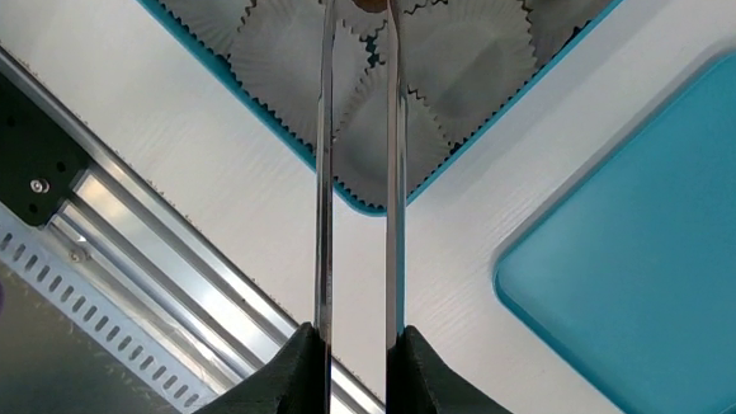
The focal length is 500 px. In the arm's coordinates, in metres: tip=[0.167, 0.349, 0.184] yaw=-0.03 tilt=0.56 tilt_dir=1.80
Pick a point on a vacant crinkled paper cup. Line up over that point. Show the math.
Vacant crinkled paper cup: at (274, 53)
Going straight down, the gripper lands at: (407, 212)
Error right in the image ≈ -0.076 m
Error up in the image ≈ 0.089 m
Image right, in the arm's axes = (cos(yaw), sin(yaw)) = (cos(-0.03), sin(-0.03)) = (1.000, -0.030)
Image up, in the arm's axes = (-sin(yaw), cos(yaw)) = (0.030, 1.000)
Move = error right * image right + error up * image up = -0.076 * (1.000, -0.030) + 0.089 * (0.030, 1.000) = (-0.073, 0.091) m
Goal = tip + move = (0.167, 0.349) + (-0.073, 0.091) = (0.094, 0.440) m
Length of the move = sqrt((-0.073)^2 + 0.091^2) = 0.117 m
Lined up before the move (within 0.02 m)? 0.117 >= 0.02, so no
